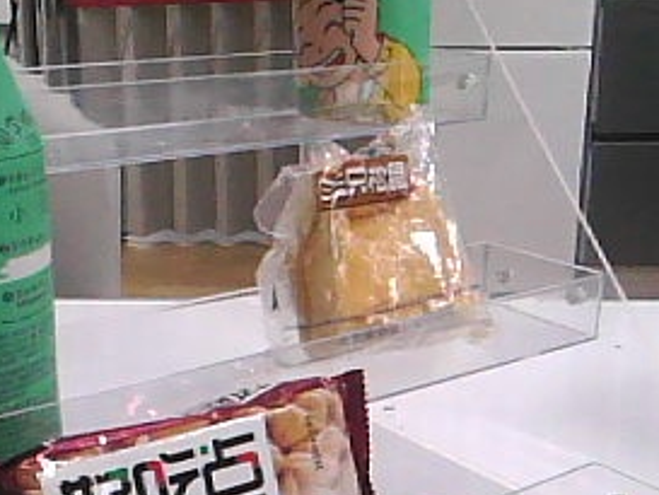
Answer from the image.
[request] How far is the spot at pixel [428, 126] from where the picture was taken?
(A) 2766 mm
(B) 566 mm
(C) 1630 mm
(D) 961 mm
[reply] B
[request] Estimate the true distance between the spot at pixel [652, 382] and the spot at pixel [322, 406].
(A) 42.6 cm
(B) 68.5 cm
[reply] A
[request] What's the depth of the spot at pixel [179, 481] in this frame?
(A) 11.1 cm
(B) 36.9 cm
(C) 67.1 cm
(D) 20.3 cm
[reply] B
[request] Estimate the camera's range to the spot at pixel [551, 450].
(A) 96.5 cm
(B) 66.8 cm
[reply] B
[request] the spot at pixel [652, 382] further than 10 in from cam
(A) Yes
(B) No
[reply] A
